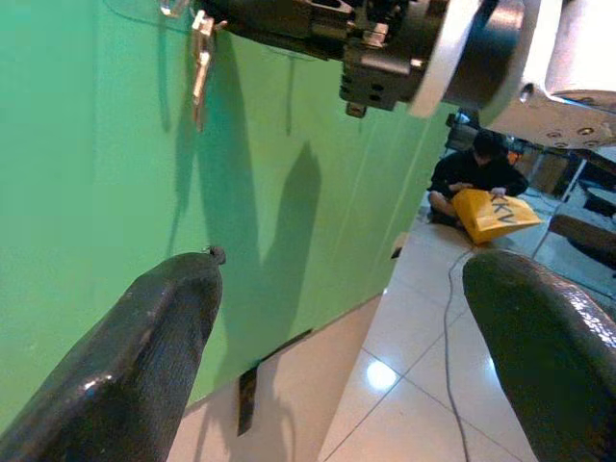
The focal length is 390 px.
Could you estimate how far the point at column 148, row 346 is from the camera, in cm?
6.3 centimetres
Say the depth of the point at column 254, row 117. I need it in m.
0.245 metres
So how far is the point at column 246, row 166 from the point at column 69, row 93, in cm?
11.7 centimetres
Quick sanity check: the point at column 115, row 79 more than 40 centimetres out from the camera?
no
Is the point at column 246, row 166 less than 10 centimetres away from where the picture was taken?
no
